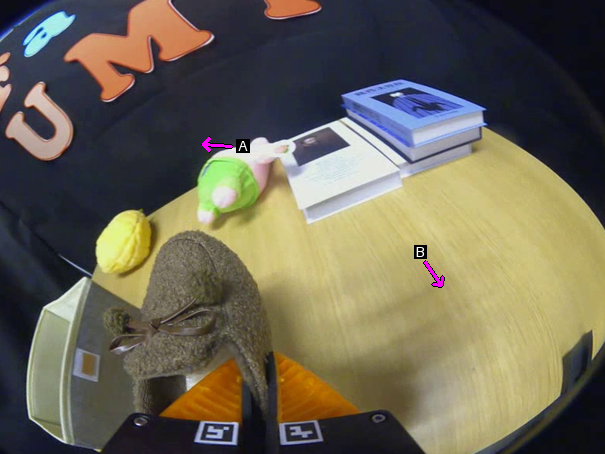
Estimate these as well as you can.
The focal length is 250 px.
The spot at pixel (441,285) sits 25.3 cm from the camera.
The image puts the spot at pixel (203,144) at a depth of 65.4 cm.
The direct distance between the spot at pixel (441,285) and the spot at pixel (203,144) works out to 68.3 cm.
